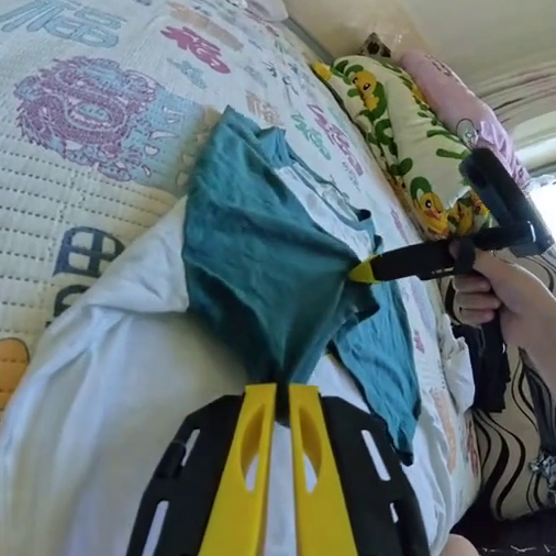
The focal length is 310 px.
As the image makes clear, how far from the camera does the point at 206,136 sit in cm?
31.8

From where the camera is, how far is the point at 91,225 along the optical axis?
177 mm

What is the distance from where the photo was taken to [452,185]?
1028 millimetres

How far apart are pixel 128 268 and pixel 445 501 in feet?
1.779

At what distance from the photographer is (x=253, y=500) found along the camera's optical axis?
62mm

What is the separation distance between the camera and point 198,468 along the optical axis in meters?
0.072

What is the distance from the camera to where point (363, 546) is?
4.8 cm

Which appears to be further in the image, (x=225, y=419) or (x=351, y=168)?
(x=351, y=168)

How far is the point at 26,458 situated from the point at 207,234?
0.583ft

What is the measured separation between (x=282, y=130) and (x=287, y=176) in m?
0.090

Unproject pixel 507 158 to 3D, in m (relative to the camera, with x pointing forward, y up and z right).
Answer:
(1.140, 0.602, 0.969)

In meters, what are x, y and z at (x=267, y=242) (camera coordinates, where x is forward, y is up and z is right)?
(0.247, 0.028, -0.008)

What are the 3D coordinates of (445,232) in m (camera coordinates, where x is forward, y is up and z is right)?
(1.247, 0.233, 0.706)

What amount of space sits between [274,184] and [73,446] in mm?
282

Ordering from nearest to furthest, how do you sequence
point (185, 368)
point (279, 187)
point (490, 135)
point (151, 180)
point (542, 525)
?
point (185, 368) < point (151, 180) < point (279, 187) < point (542, 525) < point (490, 135)

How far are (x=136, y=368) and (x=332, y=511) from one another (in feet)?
0.427

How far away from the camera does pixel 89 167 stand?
0.639 feet

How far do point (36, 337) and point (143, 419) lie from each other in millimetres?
70

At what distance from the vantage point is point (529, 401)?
801 millimetres

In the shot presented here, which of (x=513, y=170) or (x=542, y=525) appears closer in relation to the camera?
(x=542, y=525)

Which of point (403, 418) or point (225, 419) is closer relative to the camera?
point (225, 419)

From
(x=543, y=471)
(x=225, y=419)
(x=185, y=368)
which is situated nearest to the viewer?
(x=225, y=419)

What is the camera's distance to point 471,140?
43.60 inches
